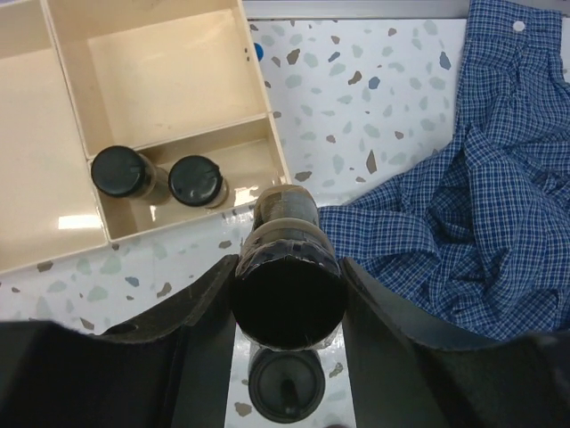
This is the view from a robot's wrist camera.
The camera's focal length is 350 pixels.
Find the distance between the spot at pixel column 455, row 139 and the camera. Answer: Depth: 35.0 cm.
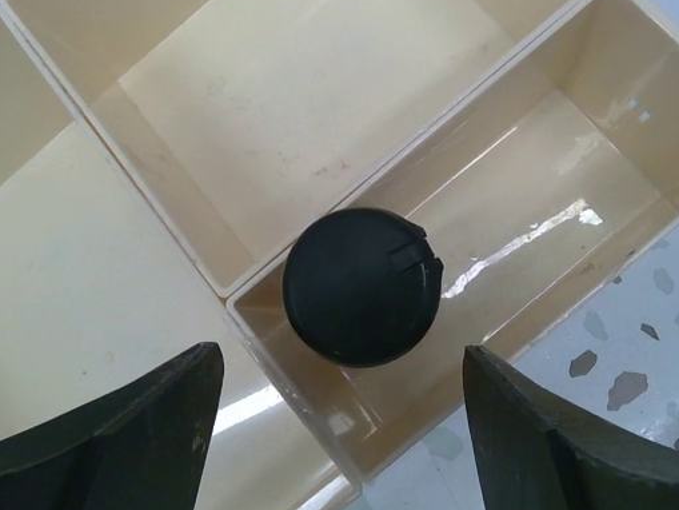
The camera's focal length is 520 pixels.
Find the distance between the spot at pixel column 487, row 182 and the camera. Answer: Depth: 23.3 cm.
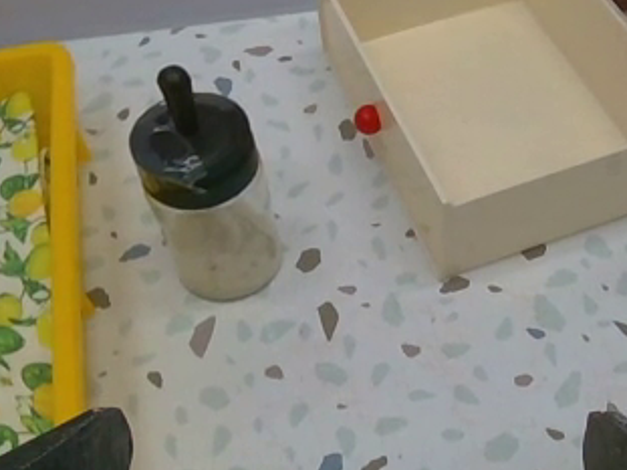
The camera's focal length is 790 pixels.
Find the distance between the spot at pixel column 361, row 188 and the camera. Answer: Depth: 52.5 cm.
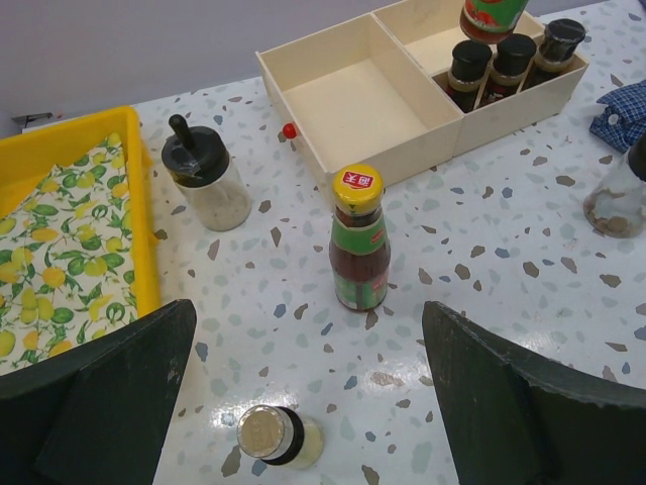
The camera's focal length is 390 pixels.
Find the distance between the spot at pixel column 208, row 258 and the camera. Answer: Depth: 45.4 cm.
